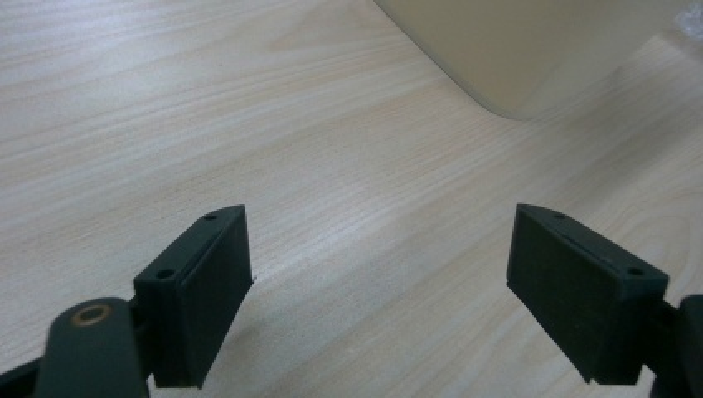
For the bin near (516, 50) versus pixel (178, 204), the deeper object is the bin near (516, 50).
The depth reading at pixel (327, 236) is 5.4 inches.
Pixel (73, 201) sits 4.9 inches from the camera.
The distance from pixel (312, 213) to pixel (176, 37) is 4.5 inches.
